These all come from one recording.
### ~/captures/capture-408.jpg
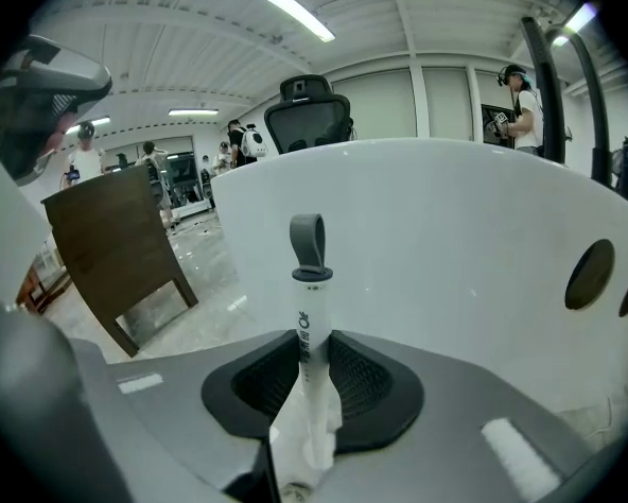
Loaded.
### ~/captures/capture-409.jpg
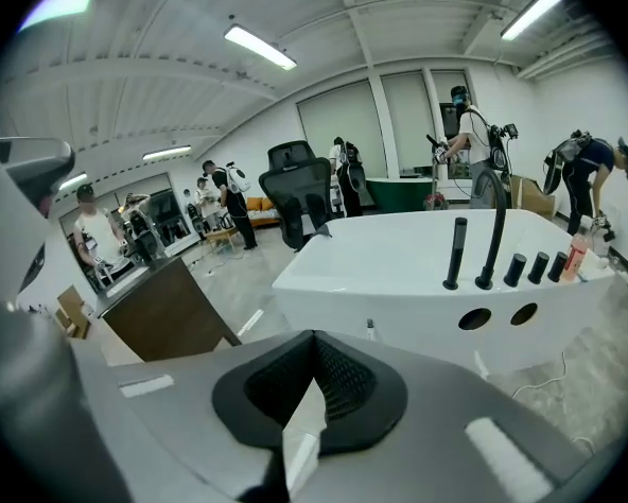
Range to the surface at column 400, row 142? 241.0 centimeters
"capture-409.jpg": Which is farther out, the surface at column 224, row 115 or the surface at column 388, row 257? the surface at column 224, row 115
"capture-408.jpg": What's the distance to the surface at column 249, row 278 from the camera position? 38.3 centimeters
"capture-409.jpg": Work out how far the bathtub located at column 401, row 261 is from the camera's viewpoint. 84.3 centimeters
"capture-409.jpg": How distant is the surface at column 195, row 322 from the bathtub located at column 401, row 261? 117.2 centimeters
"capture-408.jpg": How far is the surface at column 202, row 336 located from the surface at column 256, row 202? 65.3 centimeters
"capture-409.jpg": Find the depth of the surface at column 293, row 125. 289.3 centimeters
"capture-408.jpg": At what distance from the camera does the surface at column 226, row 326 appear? 60.7 centimeters
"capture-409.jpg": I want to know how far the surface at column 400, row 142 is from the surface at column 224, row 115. 378.9 centimeters
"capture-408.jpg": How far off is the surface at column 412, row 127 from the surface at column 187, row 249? 384.5 centimeters
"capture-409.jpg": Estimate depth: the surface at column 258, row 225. 395.9 centimeters
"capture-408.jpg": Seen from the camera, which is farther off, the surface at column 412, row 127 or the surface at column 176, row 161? the surface at column 176, row 161
